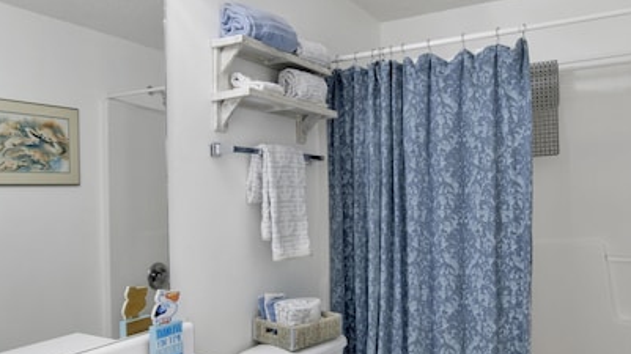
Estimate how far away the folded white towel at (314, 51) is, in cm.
215.2
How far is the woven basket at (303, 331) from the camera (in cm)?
198.4
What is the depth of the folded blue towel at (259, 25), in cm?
185.9
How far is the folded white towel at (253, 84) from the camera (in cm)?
185.0
